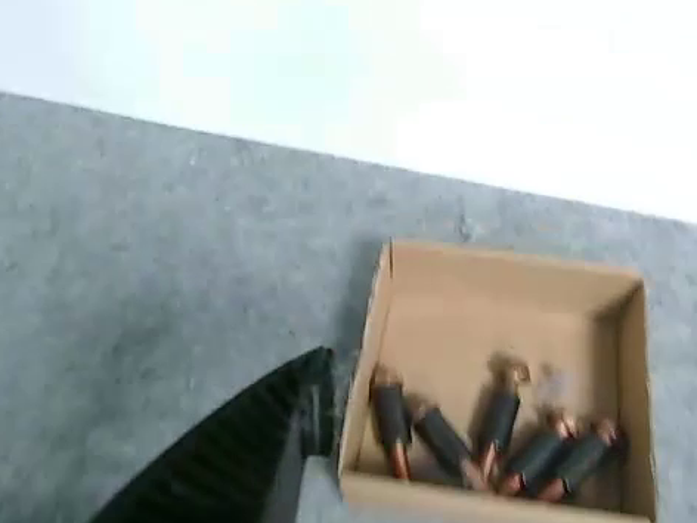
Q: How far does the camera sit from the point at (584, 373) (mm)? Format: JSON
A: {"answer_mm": 406}
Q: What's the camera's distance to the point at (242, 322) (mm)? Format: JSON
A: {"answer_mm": 443}
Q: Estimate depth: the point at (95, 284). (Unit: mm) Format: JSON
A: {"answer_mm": 468}
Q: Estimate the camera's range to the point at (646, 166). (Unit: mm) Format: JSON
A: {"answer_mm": 441}
